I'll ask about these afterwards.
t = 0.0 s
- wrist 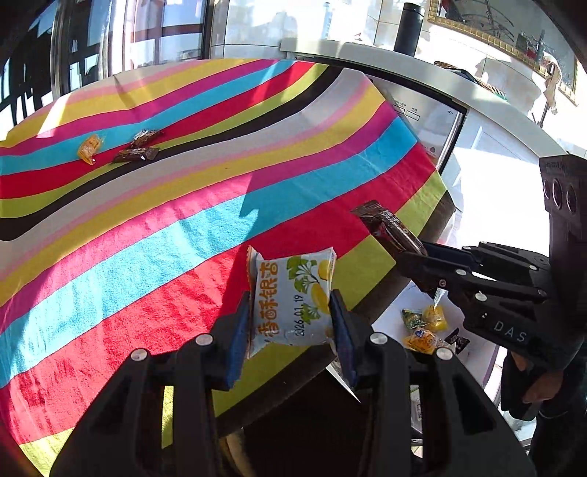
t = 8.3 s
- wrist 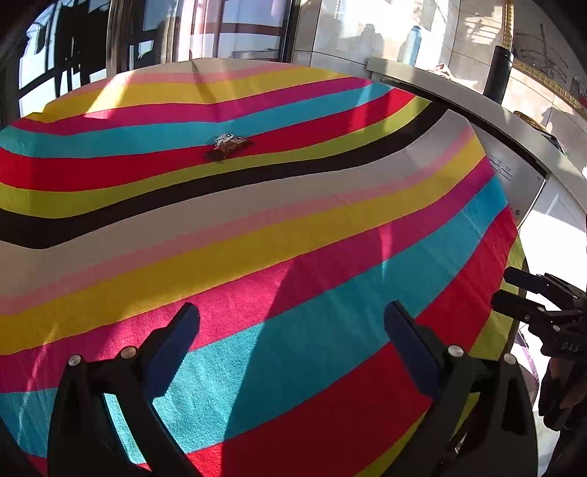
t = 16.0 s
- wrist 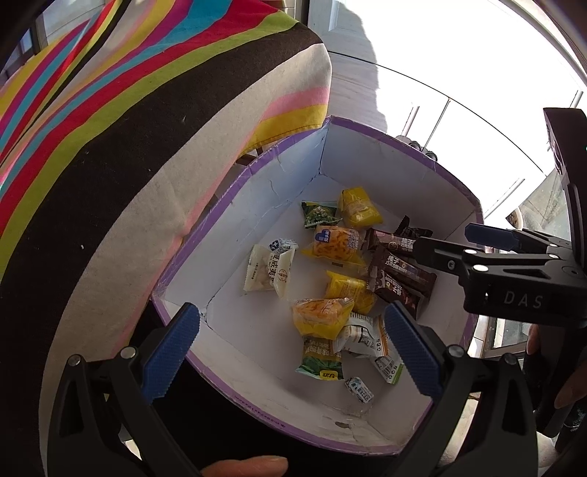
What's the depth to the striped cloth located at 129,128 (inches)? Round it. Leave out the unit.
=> 3
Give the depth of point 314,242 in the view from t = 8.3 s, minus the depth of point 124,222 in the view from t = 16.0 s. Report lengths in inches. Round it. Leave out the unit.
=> 5
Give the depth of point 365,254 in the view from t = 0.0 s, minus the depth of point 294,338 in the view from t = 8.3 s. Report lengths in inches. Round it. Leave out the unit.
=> 3
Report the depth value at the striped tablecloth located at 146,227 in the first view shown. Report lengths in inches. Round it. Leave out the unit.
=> 8
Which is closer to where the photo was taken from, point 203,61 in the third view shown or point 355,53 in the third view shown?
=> point 203,61 in the third view shown
